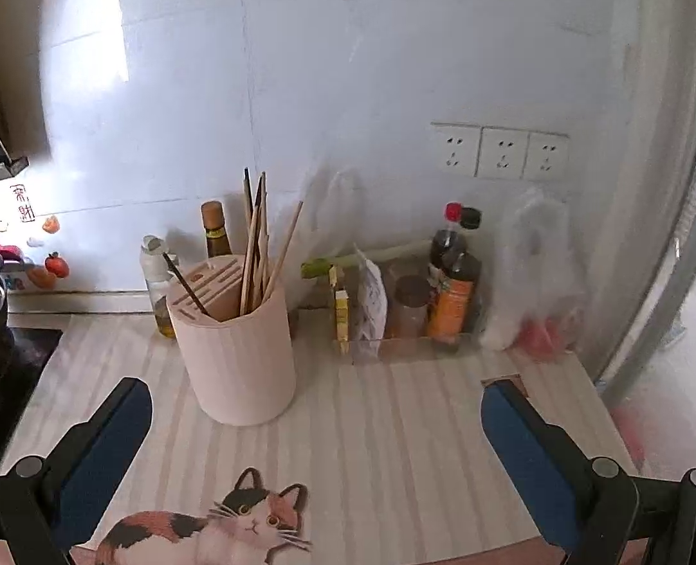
- How far is point x=329, y=405 to point x=235, y=207? Answer in metres.
= 0.341
- i need the depth for point x=235, y=207
Answer in metres.
= 0.617
- From this vantage point, how far off is point x=278, y=441? Answer in metres.
= 0.510
- Is point x=439, y=351 or is point x=93, y=519 the farther one from the camera?
= point x=439, y=351
- So how far away from us is point x=424, y=364 in this picture? Answer in metres.
= 0.635
- From this vantage point, how far off is point x=329, y=405? Answer in metres.
= 0.565
- Along the viewing direction, how far away is point x=457, y=443? Answer in metres.
= 0.514
